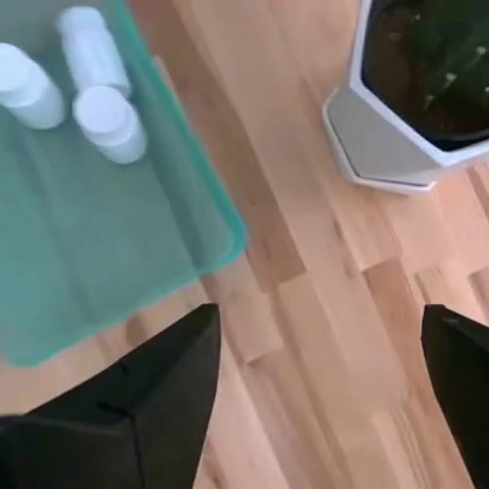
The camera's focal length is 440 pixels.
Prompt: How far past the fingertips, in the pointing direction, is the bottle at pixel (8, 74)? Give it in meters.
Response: 0.229 m

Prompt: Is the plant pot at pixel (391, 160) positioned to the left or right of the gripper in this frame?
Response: Right

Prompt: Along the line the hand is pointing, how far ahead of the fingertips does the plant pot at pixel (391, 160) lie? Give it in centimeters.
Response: 21.6 cm

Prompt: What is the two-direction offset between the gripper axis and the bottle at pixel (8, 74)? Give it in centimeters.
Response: 20.4 cm left, 6.1 cm up

